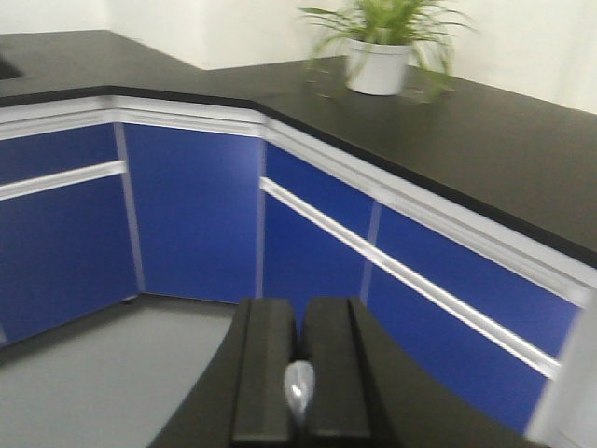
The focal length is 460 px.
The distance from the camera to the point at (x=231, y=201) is 4 feet.
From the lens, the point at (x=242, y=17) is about 4 feet away.
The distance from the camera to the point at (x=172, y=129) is 4 feet.
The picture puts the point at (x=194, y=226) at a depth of 4 feet.
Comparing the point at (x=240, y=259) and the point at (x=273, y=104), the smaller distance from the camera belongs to the point at (x=273, y=104).
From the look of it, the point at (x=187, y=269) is 5 feet from the camera.
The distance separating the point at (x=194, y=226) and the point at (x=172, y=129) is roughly 1 foot.
